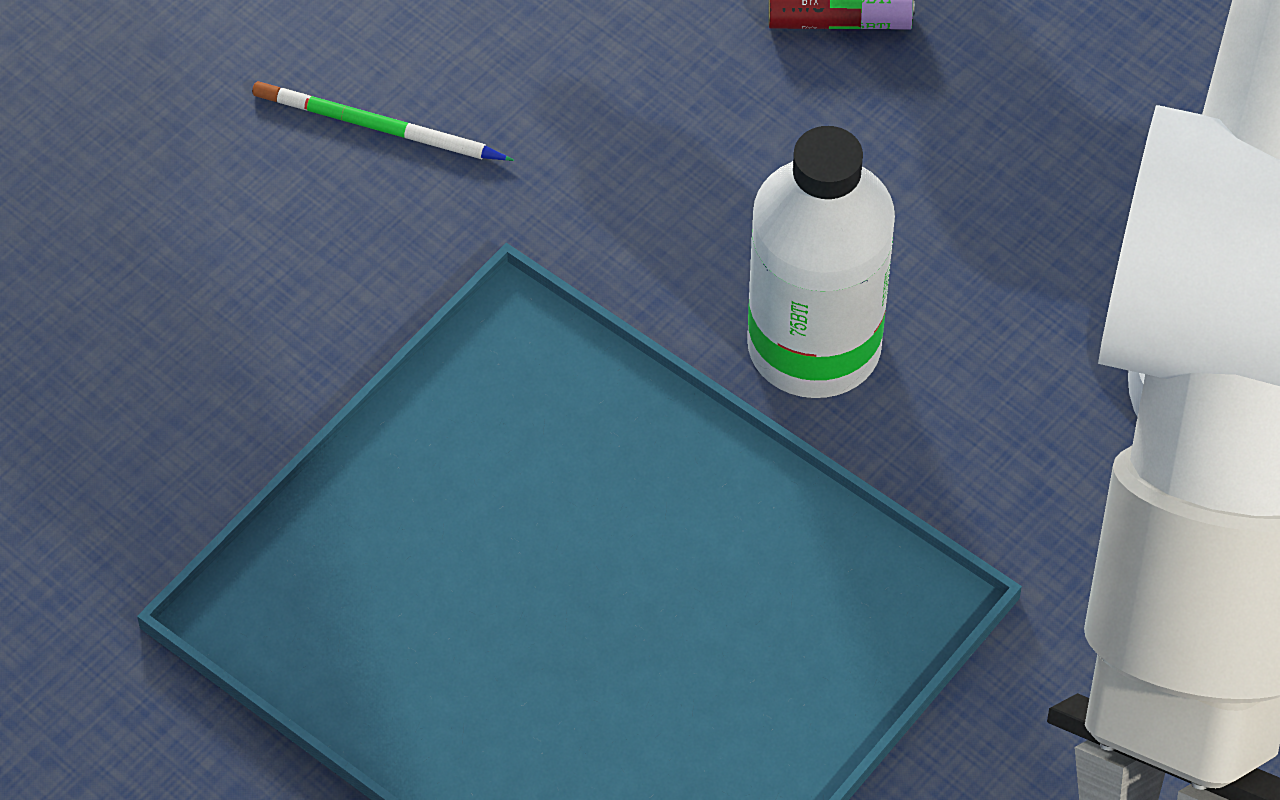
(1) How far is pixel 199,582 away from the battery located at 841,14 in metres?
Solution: 0.43 m.
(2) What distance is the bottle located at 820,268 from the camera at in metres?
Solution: 1.65 m.
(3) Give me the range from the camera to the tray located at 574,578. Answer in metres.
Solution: 1.69 m.
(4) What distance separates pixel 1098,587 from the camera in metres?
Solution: 1.19 m.
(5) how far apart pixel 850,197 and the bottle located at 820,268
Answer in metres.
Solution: 0.03 m.
